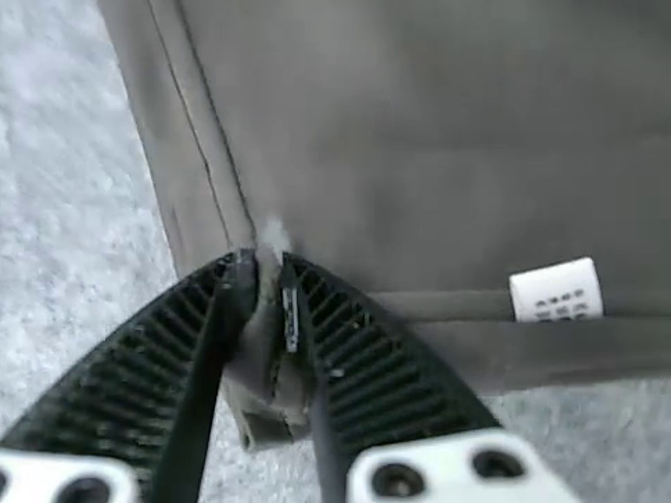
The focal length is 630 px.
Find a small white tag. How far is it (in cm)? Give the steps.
Location: (555, 288)
Endpoints: (512, 300), (599, 286)
Span in pixels = √((599 - 512)² + (300 - 286)²) = 88 px
Physical span ≈ 2.1 cm
Distance = focal length · physical span / span in pixels = 630 · 2.1 / 88 = 15.0 cm
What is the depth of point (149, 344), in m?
0.098
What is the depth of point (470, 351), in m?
0.153
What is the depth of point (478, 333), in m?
0.153
